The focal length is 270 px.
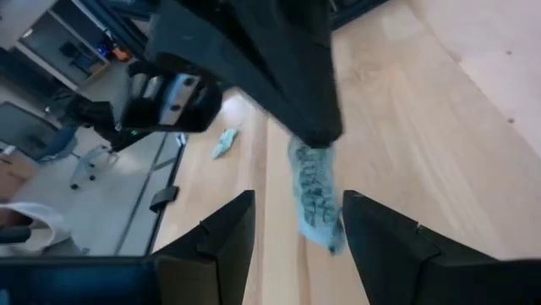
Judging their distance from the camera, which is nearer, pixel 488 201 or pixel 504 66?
pixel 488 201

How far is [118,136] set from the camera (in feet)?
2.10

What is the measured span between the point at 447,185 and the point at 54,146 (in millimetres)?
3811

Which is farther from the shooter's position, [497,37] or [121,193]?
[121,193]

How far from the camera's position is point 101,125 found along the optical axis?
1.988 ft

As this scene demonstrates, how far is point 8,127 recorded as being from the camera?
2.88 m

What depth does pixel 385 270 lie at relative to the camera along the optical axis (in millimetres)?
74

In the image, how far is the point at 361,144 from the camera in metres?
0.28

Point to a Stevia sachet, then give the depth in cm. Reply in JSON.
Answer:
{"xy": [314, 188], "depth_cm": 10.2}

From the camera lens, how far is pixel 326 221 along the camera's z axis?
0.10 metres

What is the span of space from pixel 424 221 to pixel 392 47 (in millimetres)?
236

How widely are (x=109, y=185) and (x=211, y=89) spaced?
10.072 feet

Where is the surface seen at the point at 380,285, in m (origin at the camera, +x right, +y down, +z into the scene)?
(0.031, 0.037, 0.077)

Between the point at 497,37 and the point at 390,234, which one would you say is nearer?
the point at 390,234

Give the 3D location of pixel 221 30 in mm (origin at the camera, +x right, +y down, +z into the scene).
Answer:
(-18, -44, 97)

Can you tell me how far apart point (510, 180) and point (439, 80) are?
0.413 feet

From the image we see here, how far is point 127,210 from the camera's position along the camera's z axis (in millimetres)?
2244

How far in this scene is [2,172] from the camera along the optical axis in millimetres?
3456
